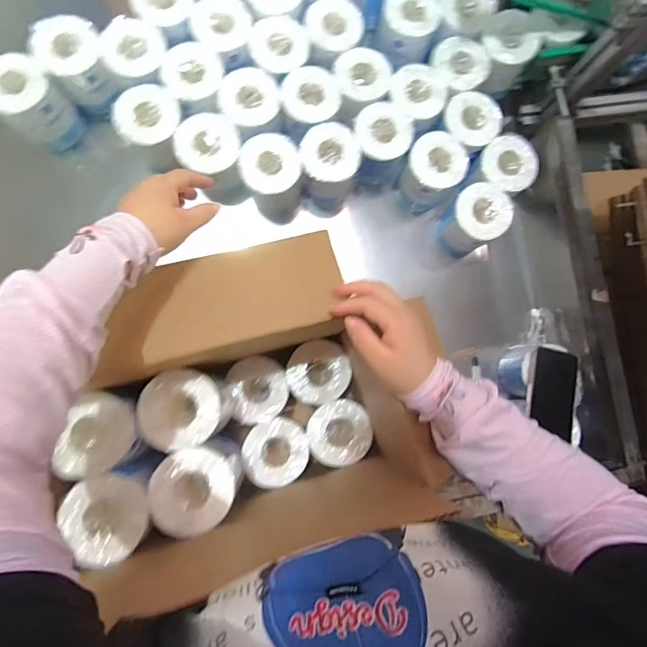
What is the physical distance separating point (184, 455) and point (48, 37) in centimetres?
70.4

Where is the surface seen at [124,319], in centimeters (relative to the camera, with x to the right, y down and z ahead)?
(-20.9, -0.5, 42.4)

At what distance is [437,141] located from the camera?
687 mm

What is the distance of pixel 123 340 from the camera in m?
0.428

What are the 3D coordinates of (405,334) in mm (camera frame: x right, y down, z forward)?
(76, 10, 361)

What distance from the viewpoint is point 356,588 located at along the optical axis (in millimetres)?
245

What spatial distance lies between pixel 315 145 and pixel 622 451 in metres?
0.712

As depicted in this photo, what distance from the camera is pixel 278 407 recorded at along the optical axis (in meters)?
0.613

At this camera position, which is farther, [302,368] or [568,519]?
[302,368]

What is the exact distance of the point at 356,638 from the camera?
0.216 meters

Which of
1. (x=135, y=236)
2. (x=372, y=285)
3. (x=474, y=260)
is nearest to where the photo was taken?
(x=135, y=236)

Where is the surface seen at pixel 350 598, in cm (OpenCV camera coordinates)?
(1.6, 16.6, 23.7)

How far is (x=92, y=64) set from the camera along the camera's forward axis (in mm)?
665

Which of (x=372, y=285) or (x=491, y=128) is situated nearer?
(x=372, y=285)

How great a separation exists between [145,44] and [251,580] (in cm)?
79.0

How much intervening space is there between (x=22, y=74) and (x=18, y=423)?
67.0 cm

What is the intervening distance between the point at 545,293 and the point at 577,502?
0.507m

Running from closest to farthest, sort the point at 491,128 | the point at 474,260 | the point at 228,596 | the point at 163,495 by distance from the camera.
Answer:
the point at 228,596
the point at 163,495
the point at 491,128
the point at 474,260

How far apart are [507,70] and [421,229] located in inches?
13.18

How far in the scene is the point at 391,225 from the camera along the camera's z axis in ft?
2.775

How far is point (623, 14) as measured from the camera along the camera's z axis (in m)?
0.540

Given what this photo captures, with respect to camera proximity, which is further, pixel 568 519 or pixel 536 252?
pixel 536 252

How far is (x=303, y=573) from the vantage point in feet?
0.835
